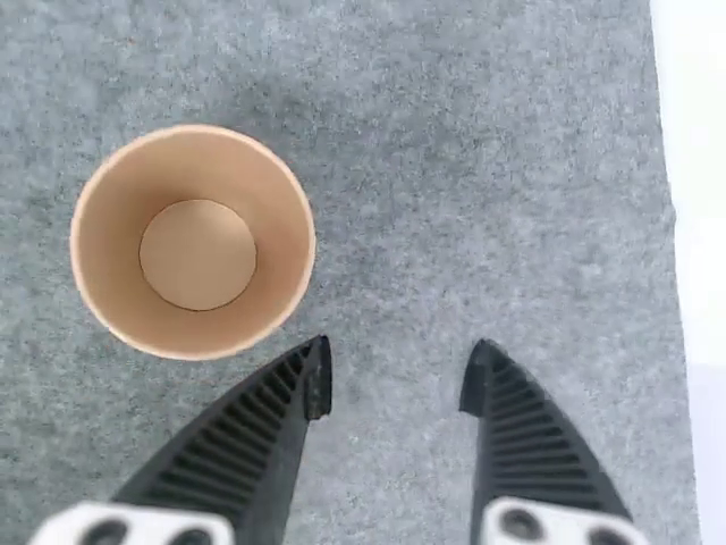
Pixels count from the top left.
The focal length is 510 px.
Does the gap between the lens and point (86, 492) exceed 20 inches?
no
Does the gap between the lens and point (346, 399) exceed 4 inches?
yes
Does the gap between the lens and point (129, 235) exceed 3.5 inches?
yes
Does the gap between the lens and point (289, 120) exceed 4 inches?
yes
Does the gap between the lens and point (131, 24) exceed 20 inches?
no
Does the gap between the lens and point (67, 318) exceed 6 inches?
yes
